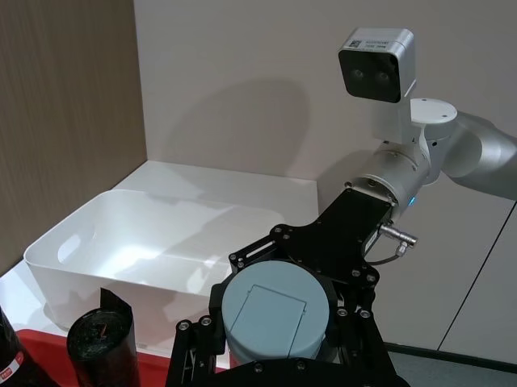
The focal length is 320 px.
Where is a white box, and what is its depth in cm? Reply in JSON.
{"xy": [155, 249], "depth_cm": 55.1}
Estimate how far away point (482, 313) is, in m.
1.018
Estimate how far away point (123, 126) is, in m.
0.781
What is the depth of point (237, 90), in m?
0.820
